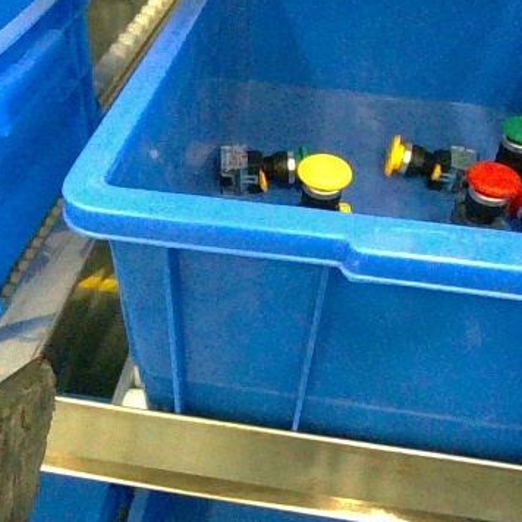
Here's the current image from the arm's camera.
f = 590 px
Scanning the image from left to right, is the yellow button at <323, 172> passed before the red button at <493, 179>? yes
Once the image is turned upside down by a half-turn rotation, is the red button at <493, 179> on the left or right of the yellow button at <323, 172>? left
